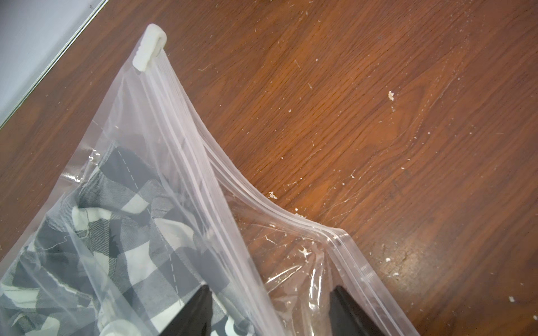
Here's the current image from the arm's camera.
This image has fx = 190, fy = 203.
TCP-closest the grey-white check near (96, 232) or the zip strip near (262, 200):
The zip strip.
